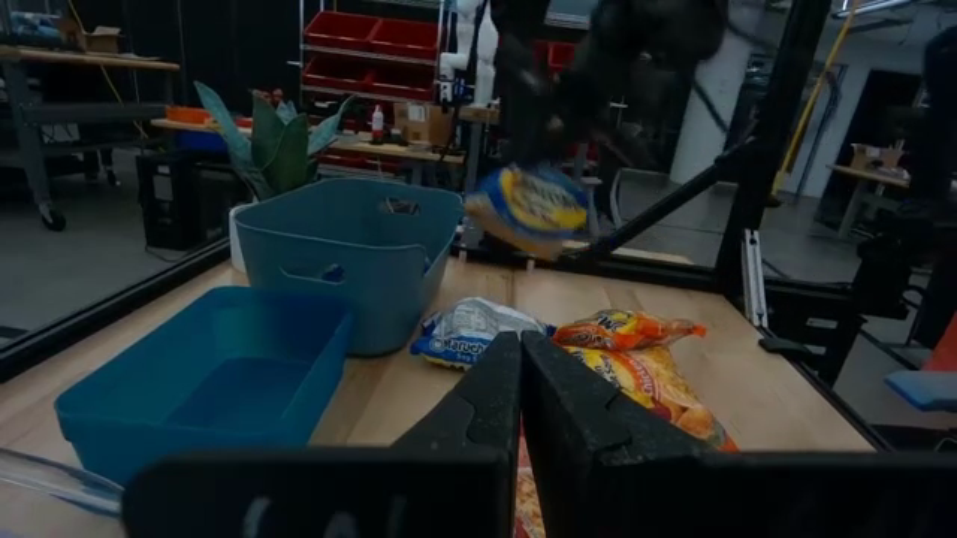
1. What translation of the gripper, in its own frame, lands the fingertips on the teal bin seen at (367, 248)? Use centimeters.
Left by 10.9 cm / down by 6.6 cm / forward by 29.7 cm
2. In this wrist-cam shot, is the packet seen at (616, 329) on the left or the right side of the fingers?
Right
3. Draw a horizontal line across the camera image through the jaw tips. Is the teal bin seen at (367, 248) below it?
No
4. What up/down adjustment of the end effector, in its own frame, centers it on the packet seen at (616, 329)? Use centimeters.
Down by 16.0 cm
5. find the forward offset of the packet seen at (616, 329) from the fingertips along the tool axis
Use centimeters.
33.3 cm
